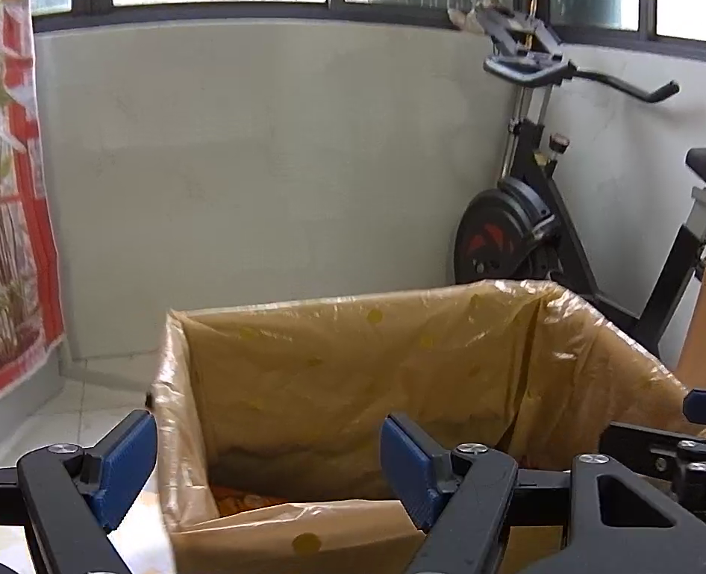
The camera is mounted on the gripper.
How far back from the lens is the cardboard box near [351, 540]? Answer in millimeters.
Its depth is about 175mm.
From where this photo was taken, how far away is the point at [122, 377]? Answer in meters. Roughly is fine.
Close to 1.33m.
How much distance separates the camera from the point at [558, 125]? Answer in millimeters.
Somewhere near 1457mm.
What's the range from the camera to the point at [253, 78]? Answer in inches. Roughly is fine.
52in.
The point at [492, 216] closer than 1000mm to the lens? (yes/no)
No.
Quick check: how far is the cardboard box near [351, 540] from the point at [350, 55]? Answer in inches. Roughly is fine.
They're about 55in apart.
